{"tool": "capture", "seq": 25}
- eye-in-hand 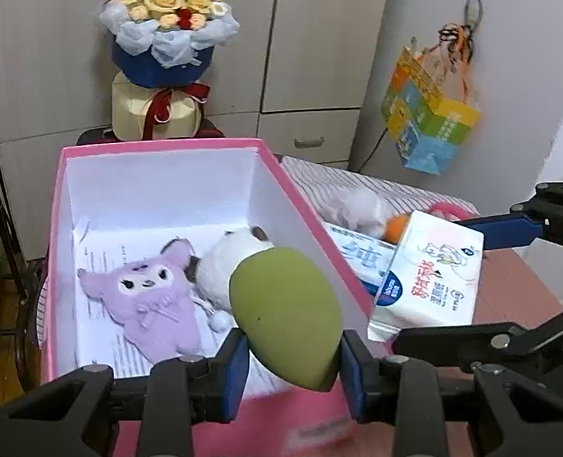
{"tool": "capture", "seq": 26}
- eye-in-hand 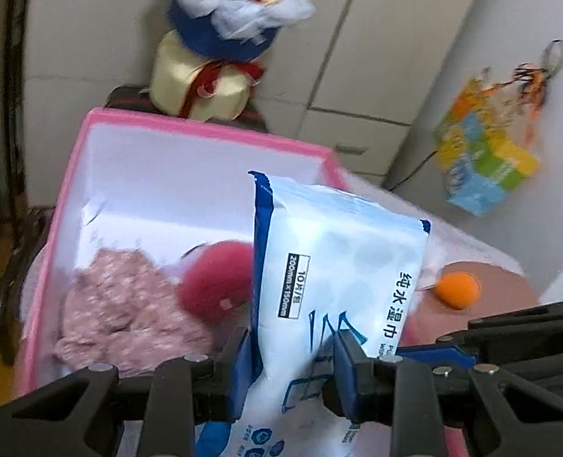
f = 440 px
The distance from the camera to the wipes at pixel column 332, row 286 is 14.0 cm.
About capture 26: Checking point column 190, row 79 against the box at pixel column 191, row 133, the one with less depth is the box at pixel column 191, row 133.
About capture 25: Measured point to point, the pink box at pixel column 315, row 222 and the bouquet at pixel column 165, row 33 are 50.9 cm apart.
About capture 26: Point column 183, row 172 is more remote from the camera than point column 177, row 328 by 10.9 cm.
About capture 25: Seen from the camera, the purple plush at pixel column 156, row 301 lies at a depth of 34.4 cm.
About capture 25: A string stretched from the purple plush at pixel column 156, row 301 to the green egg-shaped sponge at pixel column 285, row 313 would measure 23.2 cm.
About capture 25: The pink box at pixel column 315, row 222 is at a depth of 35.3 cm.
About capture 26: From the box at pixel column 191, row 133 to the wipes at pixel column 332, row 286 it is 23.2 cm.
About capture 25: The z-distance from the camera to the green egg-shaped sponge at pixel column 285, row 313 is 13.9 cm.
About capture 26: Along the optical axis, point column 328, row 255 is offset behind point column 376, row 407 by 3.9 cm.
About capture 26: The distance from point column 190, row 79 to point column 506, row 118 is 61.8 cm.
